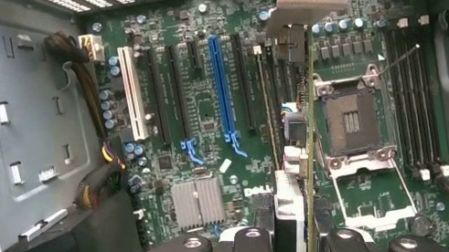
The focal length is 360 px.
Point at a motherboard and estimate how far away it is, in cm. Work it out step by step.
Location: (203, 100)
Endpoints: (110, 137), (437, 93)
Size in the image = √((437 - 110)² + (137 - 93)²) = 330 px
Real size ≈ 31.2 cm
Depth = focal length · real size / size in the image = 360 · 31.2 / 330 = 34.0 cm
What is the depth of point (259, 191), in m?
0.34
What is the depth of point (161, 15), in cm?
33.6
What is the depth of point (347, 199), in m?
0.35
